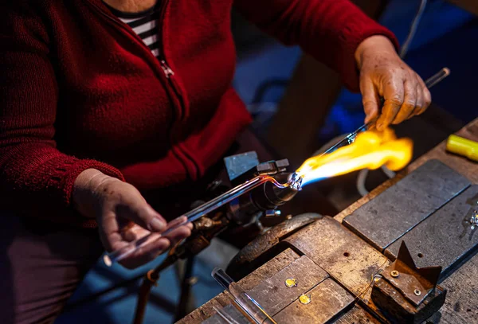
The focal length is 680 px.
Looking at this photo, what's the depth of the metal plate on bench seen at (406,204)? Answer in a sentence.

It's roughly 1048 mm from the lens.

